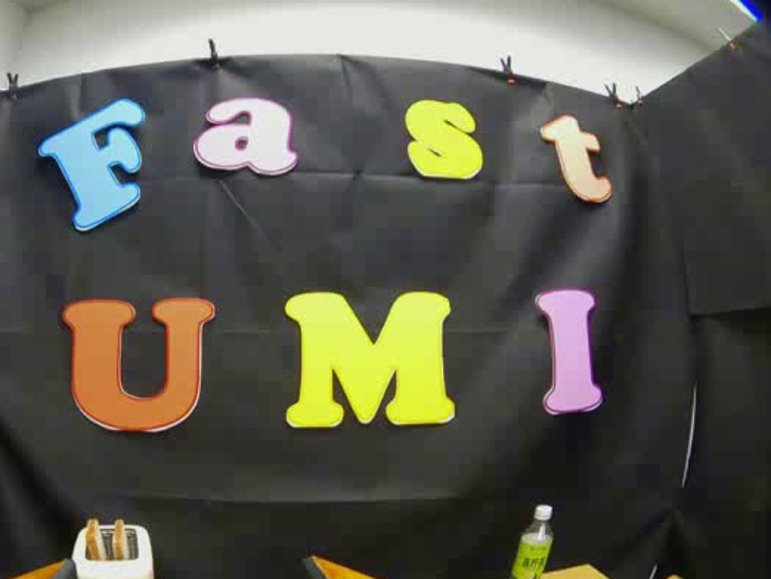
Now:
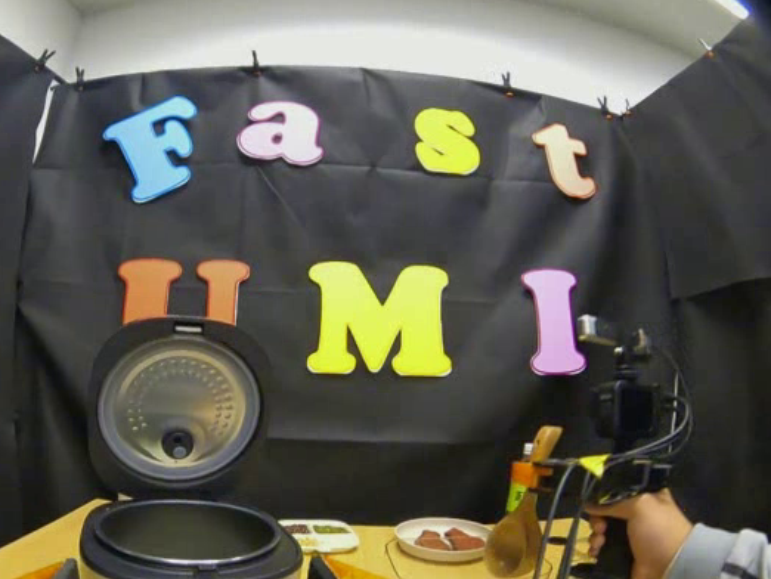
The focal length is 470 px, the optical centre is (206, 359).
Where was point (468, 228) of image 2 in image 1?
[471, 243]
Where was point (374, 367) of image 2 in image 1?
[365, 416]
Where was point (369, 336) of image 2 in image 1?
[359, 380]
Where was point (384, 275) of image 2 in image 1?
[375, 306]
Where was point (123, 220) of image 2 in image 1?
[66, 253]
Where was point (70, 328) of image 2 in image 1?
[14, 384]
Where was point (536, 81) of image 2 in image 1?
[540, 67]
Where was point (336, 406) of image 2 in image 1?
[321, 464]
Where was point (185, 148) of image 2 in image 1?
[133, 161]
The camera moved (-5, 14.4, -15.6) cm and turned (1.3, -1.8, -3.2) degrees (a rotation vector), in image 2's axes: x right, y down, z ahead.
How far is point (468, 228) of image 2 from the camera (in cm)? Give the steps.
In image 1: (471, 243)
Lens distortion: too large to triangulate
Estimated depth ~ 98.4 cm
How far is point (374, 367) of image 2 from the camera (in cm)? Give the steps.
In image 1: (365, 416)
Lens distortion: too large to triangulate
Estimated depth ~ 99.7 cm
